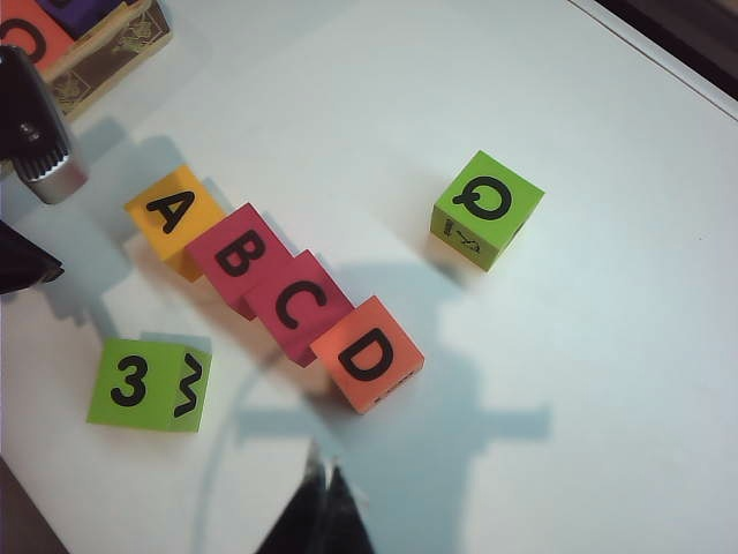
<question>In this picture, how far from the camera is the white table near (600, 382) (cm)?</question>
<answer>35.2 cm</answer>
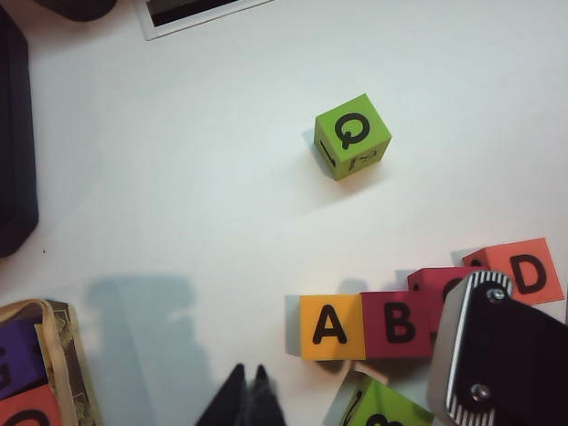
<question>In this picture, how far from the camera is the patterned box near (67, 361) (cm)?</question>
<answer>34.5 cm</answer>
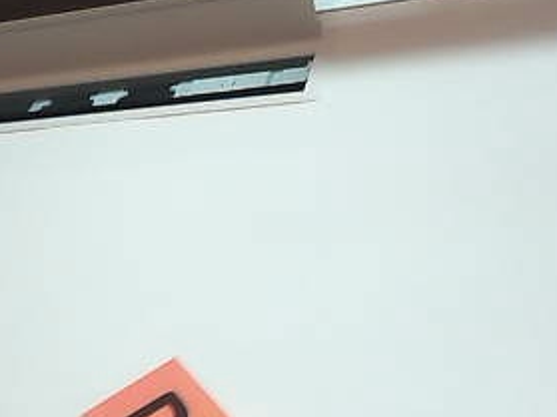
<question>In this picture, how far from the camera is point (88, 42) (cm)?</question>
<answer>80.8 cm</answer>
